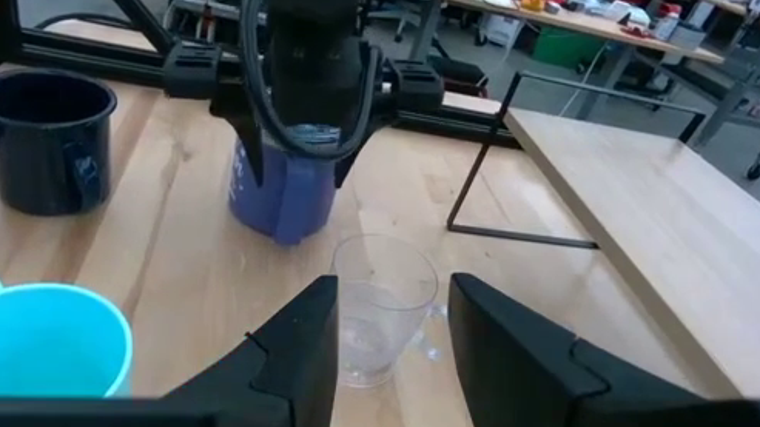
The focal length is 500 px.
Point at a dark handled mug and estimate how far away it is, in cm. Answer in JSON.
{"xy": [45, 108], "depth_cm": 42.4}
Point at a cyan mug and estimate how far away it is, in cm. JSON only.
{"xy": [36, 339], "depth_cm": 25.3}
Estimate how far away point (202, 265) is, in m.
0.404
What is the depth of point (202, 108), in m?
0.619
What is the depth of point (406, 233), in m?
0.509
